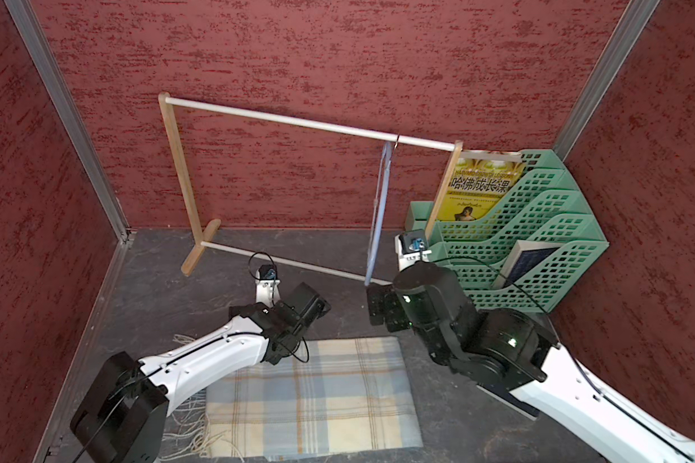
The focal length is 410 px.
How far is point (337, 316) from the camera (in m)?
1.04
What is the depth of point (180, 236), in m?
1.22
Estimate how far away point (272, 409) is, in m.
0.87
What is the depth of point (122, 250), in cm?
123.5
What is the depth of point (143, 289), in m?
1.10
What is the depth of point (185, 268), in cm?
113.1
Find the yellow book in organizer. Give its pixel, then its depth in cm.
(466, 199), 111.3 cm
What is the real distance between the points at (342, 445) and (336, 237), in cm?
59.1
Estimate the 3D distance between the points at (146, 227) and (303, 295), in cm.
77.1
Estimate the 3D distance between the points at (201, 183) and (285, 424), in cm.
67.9
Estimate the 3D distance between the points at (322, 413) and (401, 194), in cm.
65.0
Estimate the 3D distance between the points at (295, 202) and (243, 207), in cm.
15.7
